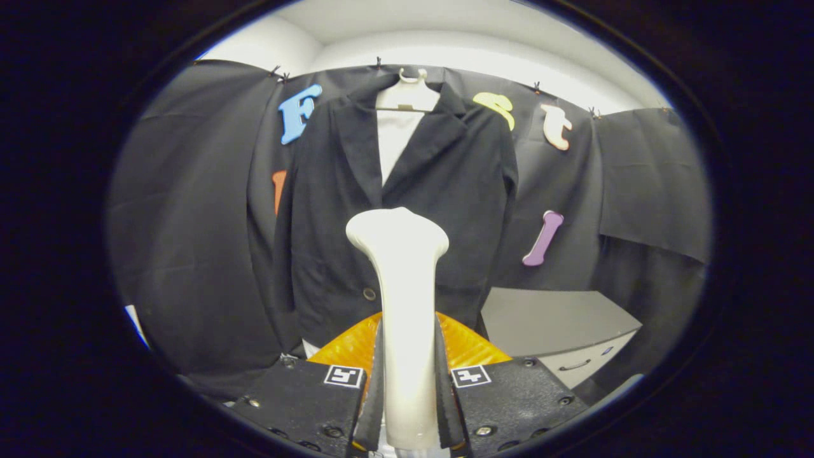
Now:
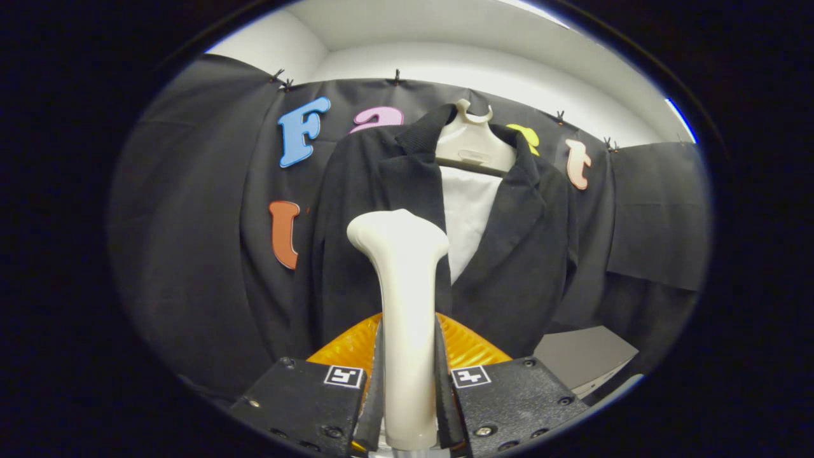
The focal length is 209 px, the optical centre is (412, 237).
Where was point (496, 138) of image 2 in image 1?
[428, 89]
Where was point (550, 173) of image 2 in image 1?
[478, 109]
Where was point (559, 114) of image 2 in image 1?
[536, 85]
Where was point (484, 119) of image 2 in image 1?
[419, 79]
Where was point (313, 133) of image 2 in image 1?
[308, 114]
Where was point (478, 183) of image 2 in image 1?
[406, 117]
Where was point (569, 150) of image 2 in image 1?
[545, 114]
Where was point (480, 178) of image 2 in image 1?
[408, 114]
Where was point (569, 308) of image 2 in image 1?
[563, 273]
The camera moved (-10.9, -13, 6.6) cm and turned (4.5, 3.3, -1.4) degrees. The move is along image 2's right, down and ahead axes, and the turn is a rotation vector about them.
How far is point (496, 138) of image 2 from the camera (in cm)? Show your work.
Same point in image 1: (428, 89)
Lens distortion: too large to triangulate
Depth by eye ≈ 27.5 cm
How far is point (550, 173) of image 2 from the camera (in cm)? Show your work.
Same point in image 1: (478, 109)
Lens distortion: too large to triangulate
Depth by eye ≈ 26.9 cm
